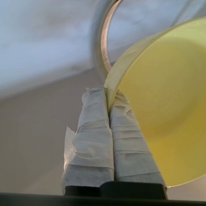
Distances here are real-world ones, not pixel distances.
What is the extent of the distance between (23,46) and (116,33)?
0.782 feet

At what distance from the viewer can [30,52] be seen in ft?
1.323

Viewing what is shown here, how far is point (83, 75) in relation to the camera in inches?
25.34

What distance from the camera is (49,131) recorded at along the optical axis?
0.584 meters

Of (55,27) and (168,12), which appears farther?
(168,12)

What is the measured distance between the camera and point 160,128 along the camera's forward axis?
0.616 ft

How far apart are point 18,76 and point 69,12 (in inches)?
9.61

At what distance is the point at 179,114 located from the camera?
0.611ft

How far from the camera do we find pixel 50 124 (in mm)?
589

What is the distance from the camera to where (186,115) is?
0.186 metres

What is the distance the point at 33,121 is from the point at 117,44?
1.170ft

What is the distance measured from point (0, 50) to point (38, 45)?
3.02 inches

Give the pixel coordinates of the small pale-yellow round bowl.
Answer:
(193, 97)

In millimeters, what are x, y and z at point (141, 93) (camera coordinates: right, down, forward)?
(34, -9, 169)

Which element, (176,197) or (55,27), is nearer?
(55,27)

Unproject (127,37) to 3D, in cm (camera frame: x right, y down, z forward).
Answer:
(6.8, -18.7, 53.6)

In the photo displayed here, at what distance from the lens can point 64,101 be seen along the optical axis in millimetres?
611
